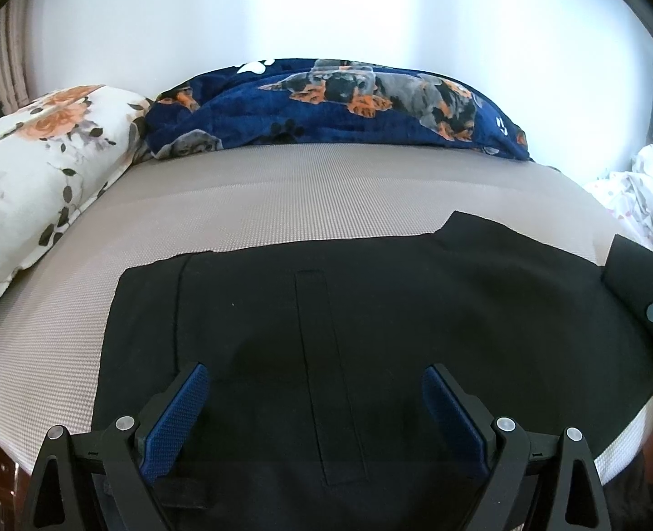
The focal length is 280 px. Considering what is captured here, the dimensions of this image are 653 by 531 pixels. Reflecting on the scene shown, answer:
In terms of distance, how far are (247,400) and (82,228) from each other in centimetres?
37.1

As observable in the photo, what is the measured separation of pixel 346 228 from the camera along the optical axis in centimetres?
26.7

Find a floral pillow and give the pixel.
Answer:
(18, 191)

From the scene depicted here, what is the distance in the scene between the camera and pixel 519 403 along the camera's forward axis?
11.4 cm

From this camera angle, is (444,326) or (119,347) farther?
(444,326)

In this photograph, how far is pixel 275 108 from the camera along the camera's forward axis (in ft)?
1.423

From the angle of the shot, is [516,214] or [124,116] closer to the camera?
[516,214]

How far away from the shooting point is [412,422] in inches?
4.27

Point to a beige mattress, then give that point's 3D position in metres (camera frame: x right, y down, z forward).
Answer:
(290,197), at (-0.041, -0.079, 0.314)

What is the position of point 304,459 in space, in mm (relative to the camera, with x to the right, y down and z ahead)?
(-9, 80, 95)

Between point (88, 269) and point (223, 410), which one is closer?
point (223, 410)

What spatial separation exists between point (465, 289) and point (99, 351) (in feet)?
0.877

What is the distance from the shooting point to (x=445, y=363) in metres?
0.134

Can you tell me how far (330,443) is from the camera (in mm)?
100

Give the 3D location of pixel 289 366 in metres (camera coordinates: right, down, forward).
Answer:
(-0.017, 0.048, 0.125)

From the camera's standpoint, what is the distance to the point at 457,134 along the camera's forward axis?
495 mm

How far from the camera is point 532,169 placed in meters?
0.516

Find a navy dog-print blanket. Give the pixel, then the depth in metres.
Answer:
[336, 105], 0.445 metres

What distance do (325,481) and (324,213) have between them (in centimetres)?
24.4

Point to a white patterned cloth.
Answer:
[644,191]

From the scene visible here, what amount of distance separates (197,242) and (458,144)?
542 millimetres
